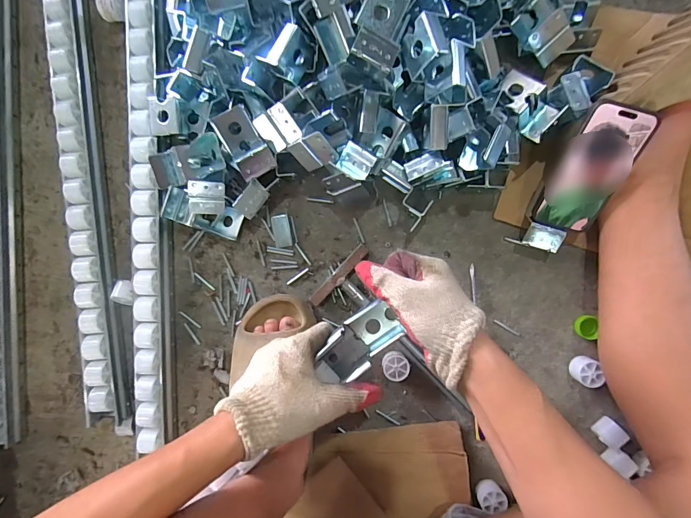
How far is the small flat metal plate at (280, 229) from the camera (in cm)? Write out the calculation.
Edges: (279, 214), (285, 248)
Real span: about 4.8 cm
Apparent span = sqrt((285 - 279)^2 + (248 - 214)^2) = 35 px
Focal length: about 370 px
Distance from the camera = focal length * real span / apparent span = 370 * 4.8 / 35 = 50.7 cm
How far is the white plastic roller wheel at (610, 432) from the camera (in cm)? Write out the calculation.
Edges: (597, 420), (623, 446)
Real span: about 4.8 cm
Apparent span = sqrt((623 - 597)^2 + (446 - 420)^2) = 37 px
Distance from the camera = focal length * real span / apparent span = 370 * 4.8 / 37 = 48.0 cm
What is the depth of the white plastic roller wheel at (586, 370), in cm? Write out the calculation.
Edges: (568, 372), (603, 372)
Real span: about 4.5 cm
Apparent span = 603 - 568 = 35 px
Distance from the camera = focal length * real span / apparent span = 370 * 4.5 / 35 = 47.6 cm
